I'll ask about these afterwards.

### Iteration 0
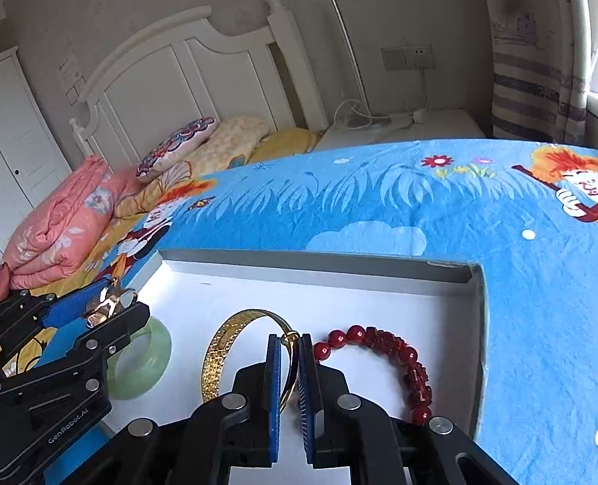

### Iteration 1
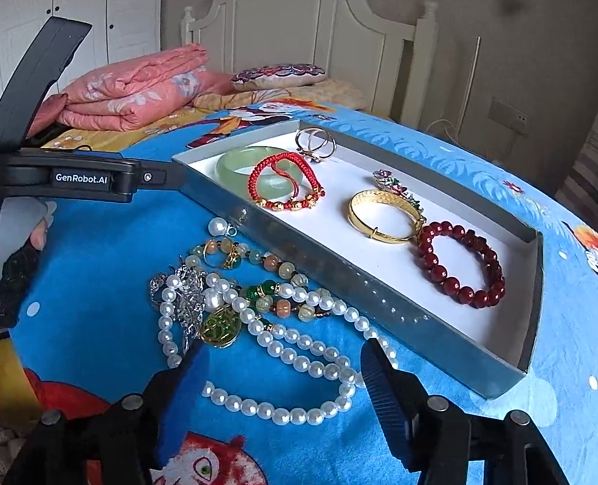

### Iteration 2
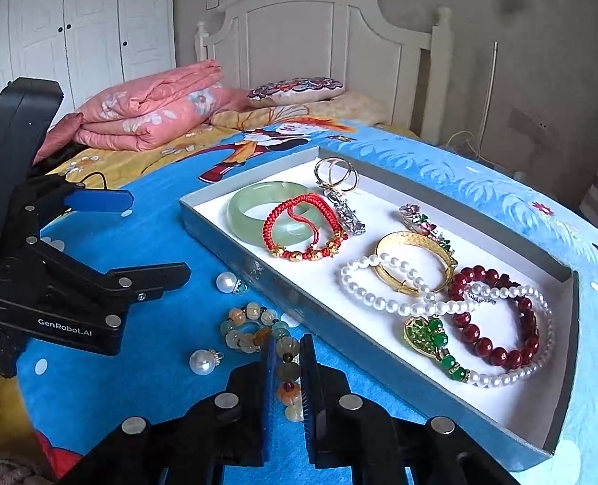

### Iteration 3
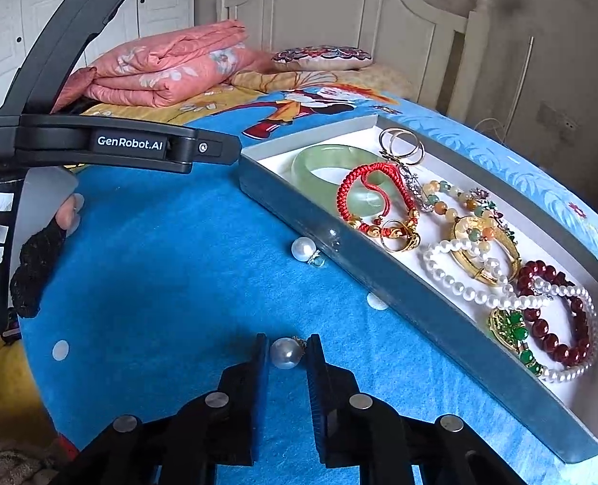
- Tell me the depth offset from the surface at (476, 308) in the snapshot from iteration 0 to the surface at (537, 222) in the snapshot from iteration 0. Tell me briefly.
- 0.059 m, approximately.
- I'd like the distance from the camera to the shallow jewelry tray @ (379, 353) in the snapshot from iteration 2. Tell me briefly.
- It's 0.123 m away.
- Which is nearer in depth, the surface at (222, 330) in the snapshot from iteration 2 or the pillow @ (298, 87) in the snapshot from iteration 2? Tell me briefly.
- The surface at (222, 330) in the snapshot from iteration 2, I think.
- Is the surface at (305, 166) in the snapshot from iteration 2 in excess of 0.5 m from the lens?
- no
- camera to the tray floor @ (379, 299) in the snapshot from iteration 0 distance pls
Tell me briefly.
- Looks like 0.194 m.
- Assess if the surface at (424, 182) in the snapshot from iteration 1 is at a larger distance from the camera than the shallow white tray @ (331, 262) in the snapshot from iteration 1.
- yes
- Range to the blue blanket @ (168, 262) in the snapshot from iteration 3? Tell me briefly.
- Somewhere near 0.161 m.
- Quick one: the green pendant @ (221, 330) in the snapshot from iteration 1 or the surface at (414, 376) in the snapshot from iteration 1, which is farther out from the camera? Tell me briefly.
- The green pendant @ (221, 330) in the snapshot from iteration 1 is deeper.
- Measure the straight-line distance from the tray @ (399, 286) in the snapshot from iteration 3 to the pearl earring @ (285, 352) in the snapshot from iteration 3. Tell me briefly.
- Around 0.062 m.
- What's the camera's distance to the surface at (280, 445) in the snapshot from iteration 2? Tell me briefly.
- Close to 0.111 m.
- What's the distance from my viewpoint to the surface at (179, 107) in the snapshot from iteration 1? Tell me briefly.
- Depth: 1.068 m.
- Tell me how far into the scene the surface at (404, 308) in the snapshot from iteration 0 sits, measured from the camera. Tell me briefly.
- Maybe 0.182 m.
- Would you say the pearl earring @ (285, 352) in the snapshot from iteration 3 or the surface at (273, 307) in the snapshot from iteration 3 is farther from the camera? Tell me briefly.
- It would be the surface at (273, 307) in the snapshot from iteration 3.
